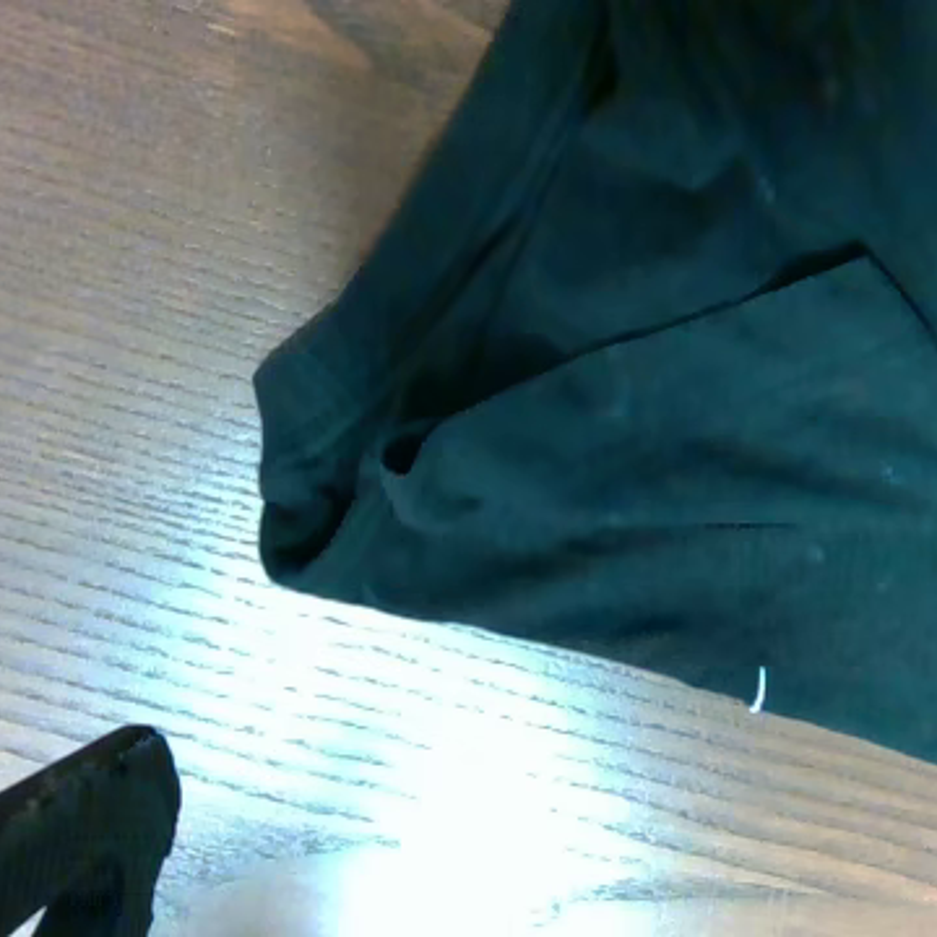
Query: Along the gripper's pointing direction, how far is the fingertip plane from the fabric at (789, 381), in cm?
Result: 12.9
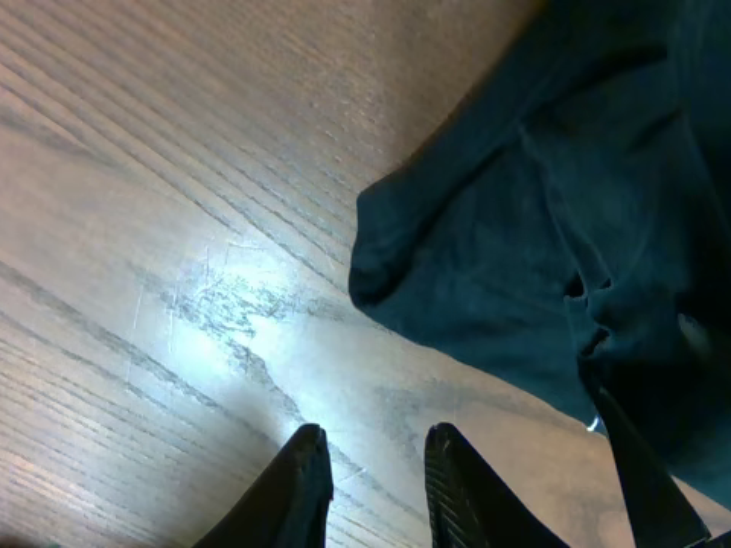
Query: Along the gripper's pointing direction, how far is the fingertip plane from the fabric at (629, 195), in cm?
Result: 12.2
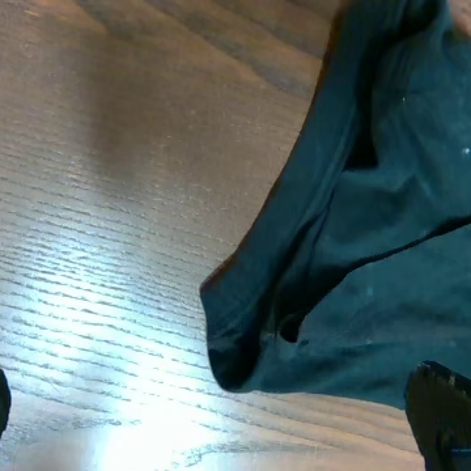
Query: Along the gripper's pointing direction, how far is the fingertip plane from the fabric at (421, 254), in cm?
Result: 12.7
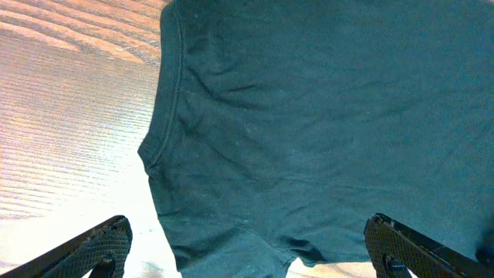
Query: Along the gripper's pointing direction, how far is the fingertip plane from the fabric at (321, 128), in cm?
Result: 21.2
